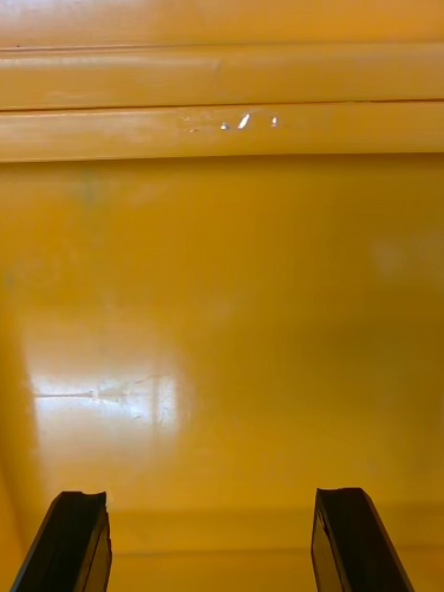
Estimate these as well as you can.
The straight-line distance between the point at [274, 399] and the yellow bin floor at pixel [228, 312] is 61 mm.
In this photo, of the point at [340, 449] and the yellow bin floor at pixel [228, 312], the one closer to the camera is the yellow bin floor at pixel [228, 312].
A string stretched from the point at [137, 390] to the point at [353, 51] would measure 197 mm.
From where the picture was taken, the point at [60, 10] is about 182 mm away.
